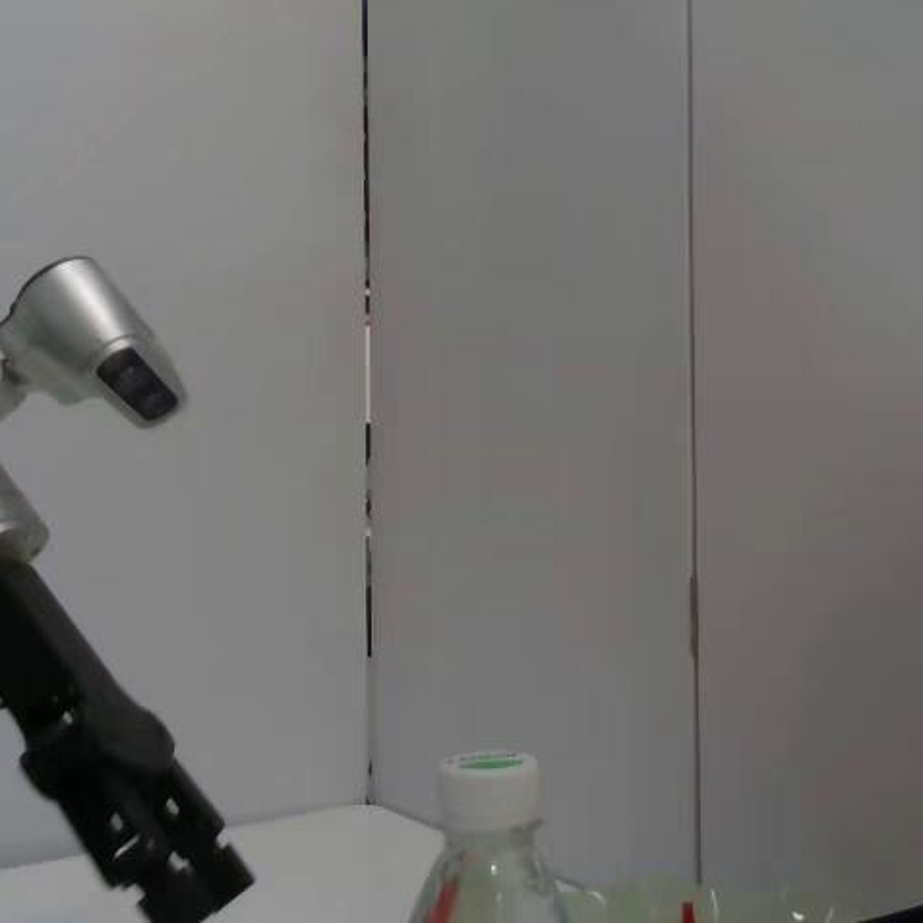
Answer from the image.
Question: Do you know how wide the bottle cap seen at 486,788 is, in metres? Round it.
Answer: 0.03 metres

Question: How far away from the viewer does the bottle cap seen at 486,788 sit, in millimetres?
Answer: 351 millimetres

